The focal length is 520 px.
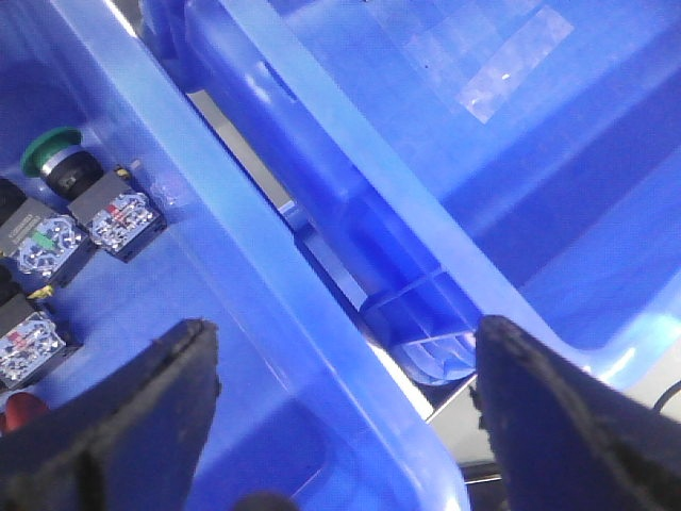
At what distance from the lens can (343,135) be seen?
207 mm

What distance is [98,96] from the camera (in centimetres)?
24.8

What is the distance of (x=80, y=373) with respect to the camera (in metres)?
0.312

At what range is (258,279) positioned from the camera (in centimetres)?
20.0

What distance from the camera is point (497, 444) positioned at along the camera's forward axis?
10.4cm

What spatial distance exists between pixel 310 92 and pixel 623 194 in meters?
0.322

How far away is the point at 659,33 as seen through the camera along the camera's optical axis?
0.486 m

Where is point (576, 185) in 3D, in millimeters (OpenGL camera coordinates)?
(188, 39, -422)

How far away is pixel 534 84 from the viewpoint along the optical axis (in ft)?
1.465

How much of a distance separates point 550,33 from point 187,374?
18.53 inches

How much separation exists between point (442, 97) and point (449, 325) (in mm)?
242

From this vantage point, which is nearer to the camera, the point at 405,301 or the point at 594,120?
the point at 405,301

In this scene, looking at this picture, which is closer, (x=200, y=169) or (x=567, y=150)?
(x=200, y=169)

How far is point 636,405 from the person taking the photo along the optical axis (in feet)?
0.252

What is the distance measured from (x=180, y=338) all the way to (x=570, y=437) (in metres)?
0.068

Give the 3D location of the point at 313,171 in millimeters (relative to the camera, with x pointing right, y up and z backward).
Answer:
(-12, 26, -222)

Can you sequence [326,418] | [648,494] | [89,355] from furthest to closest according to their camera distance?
[89,355], [326,418], [648,494]

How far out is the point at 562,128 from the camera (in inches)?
17.22

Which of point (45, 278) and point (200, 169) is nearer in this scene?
point (200, 169)

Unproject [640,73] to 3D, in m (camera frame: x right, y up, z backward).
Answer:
(0.264, 0.141, -0.467)

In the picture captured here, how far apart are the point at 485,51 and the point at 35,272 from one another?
1.229 feet

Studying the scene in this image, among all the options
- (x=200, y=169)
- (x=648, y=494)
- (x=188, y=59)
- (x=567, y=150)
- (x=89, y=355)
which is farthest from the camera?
(x=567, y=150)

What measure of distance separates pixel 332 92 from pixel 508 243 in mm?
236
